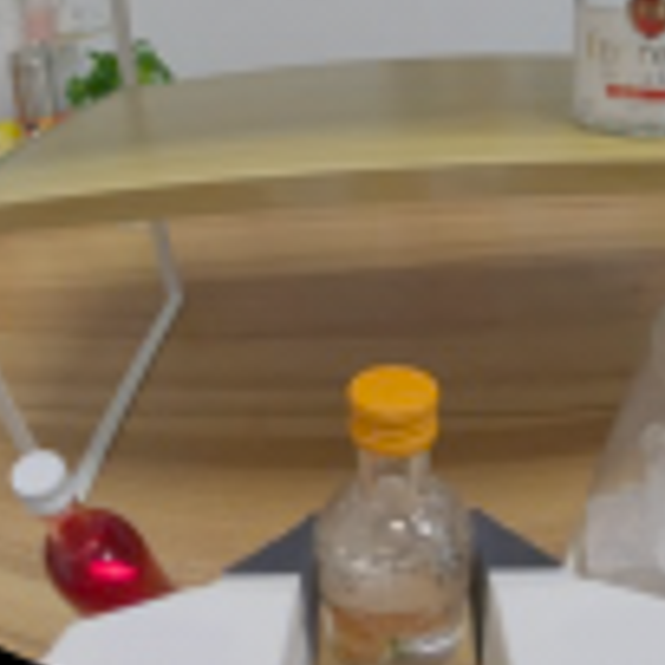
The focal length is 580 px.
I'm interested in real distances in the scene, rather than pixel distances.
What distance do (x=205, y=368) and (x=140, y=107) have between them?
15.8cm

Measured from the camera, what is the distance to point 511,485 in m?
0.244

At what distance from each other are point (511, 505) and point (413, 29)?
181.9 centimetres

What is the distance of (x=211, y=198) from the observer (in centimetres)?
14.9

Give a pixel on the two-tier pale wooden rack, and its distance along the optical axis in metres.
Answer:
[433, 133], 0.162 metres

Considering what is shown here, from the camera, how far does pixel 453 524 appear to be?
4.34 inches

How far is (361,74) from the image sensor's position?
0.262 meters

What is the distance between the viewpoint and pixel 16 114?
55.1cm

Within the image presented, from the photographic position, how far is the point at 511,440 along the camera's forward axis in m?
0.267

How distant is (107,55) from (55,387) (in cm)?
118.0

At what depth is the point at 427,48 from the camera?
5.650 feet

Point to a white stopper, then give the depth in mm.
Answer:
(42,479), 141 mm

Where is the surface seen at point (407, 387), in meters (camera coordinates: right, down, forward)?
(0.013, 0.010, 0.099)

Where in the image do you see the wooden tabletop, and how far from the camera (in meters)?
(303, 368), 0.334 meters

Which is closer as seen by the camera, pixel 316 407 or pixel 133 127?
pixel 133 127

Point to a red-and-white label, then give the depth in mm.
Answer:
(635, 61), 131 mm

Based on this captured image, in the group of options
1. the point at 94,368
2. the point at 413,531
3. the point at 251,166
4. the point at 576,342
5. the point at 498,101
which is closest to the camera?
the point at 413,531

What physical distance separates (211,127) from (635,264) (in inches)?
13.11

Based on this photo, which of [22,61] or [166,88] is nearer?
[166,88]

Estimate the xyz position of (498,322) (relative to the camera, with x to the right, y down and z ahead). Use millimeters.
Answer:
(104, -4, 348)

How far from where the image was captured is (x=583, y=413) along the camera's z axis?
272 millimetres
